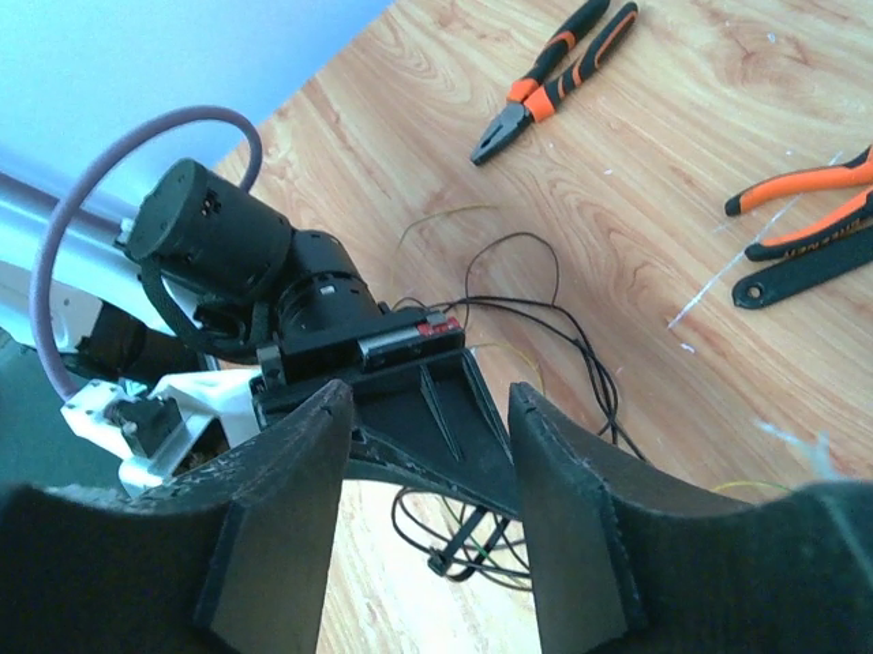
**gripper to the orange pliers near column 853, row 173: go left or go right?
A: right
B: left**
A

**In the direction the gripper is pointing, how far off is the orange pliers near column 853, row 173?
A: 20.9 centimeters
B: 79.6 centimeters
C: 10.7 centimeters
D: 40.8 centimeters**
A

